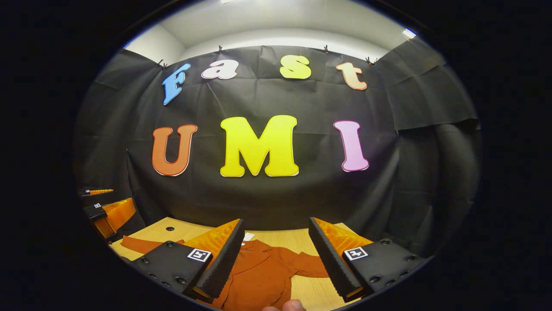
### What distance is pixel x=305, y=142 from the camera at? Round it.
62 cm

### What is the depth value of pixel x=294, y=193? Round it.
61 cm

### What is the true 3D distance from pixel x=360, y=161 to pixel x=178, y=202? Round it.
101 cm

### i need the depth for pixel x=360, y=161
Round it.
63 cm

